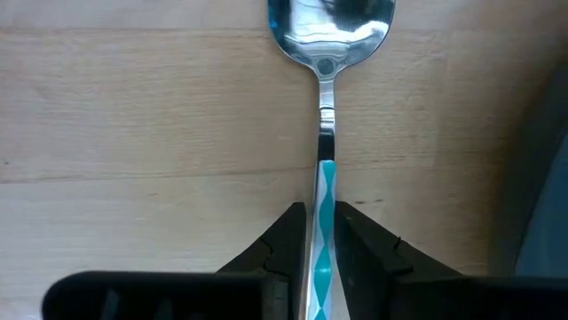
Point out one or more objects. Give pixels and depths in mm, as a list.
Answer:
- spoon (326, 107): 93 mm

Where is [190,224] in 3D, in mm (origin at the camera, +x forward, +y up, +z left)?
(103, -22, 34)

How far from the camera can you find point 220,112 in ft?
0.303

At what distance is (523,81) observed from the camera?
98mm

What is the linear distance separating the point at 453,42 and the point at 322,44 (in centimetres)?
4.4

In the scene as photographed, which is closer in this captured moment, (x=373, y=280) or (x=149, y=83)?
(x=373, y=280)

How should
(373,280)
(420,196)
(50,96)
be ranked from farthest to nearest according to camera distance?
(420,196) → (50,96) → (373,280)

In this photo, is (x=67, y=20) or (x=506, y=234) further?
(x=506, y=234)

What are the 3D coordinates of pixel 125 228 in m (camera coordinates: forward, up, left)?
(0.101, -0.023, 0.057)

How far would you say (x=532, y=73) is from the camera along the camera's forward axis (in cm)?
9.7

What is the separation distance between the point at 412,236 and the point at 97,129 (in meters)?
0.119

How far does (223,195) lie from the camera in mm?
100

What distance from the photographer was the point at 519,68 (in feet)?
0.317

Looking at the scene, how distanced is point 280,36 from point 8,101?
8.4 cm

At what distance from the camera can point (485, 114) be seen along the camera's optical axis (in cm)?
10.0

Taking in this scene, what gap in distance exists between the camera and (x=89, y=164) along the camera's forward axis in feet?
0.307

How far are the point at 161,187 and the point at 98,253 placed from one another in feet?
0.117

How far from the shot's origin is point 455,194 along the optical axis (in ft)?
0.356
